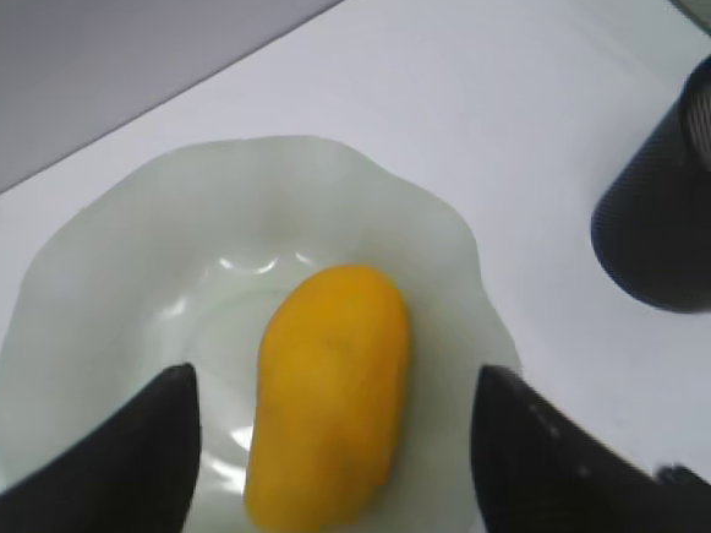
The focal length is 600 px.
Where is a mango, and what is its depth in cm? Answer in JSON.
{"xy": [331, 391], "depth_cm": 23.5}
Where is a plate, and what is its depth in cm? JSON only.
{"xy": [111, 256], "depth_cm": 28.2}
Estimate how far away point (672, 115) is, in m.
0.226
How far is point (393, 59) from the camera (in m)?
0.359
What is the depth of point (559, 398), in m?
0.280
